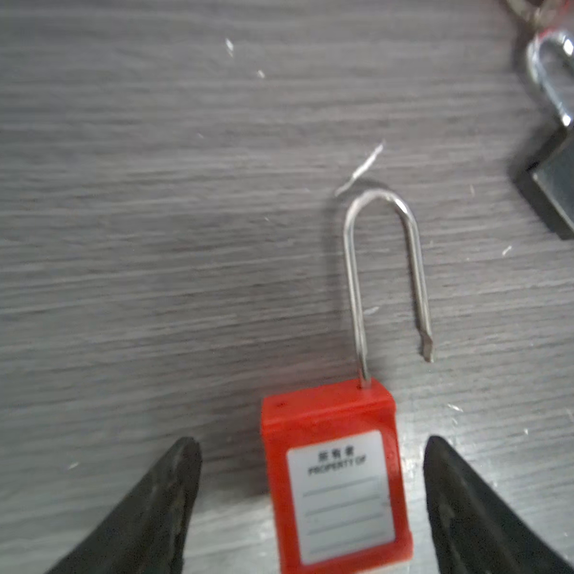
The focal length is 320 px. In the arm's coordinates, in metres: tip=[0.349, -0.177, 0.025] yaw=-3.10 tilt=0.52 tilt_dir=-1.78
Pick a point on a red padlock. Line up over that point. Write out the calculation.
Red padlock: at (332, 477)
Spot straight below the gripper: (304, 459)
Error right in the image ≈ 0.007 m
Error up in the image ≈ -0.003 m
Image right, in the arm's axes = (cos(yaw), sin(yaw)) = (cos(-3.10), sin(-3.10)) = (-0.999, -0.042)
Image up, in the arm's axes = (-sin(yaw), cos(yaw)) = (0.042, -0.999)
Move = error right * image right + error up * image up = 0.007 * (-0.999, -0.042) + (-0.003) * (0.042, -0.999) = (-0.007, 0.003) m
Goal = tip + move = (0.349, -0.177) + (-0.007, 0.003) = (0.342, -0.174) m
Length of the move = sqrt((-0.007)^2 + 0.003^2) = 0.008 m
Already lined up (within 0.02 m)? 0.008 < 0.02, so yes
